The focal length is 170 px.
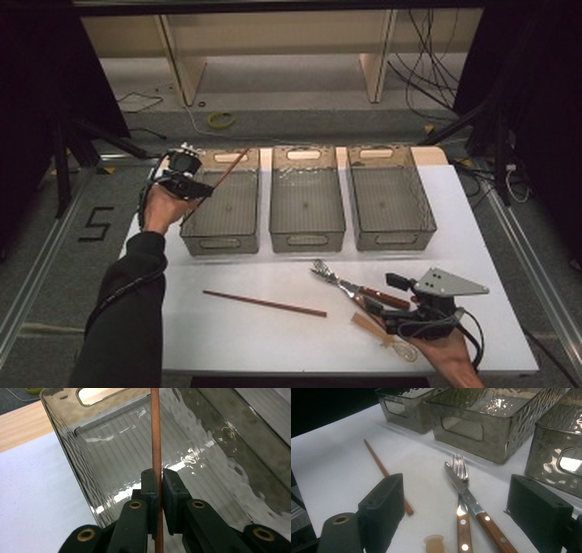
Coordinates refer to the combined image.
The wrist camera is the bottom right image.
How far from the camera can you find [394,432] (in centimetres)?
38.7

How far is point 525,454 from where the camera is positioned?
0.847 ft

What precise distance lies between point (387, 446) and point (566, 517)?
0.327 m

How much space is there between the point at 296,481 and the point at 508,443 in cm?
36.8

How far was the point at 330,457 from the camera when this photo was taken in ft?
1.155

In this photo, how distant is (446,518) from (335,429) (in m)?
0.420

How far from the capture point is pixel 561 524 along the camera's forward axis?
6.6 centimetres

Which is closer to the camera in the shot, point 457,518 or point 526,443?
point 457,518

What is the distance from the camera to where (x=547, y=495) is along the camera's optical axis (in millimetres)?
74

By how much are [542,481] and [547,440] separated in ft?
0.197

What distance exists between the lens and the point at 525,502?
3.29 inches

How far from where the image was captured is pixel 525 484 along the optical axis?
85 mm

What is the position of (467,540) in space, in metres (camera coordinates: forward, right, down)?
(0.162, 0.031, 0.069)

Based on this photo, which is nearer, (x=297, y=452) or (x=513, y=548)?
(x=513, y=548)

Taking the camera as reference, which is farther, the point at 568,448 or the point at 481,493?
the point at 481,493

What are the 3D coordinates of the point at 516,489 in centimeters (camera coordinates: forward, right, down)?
(9.1, 4.5, 1.0)

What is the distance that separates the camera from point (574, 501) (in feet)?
0.606
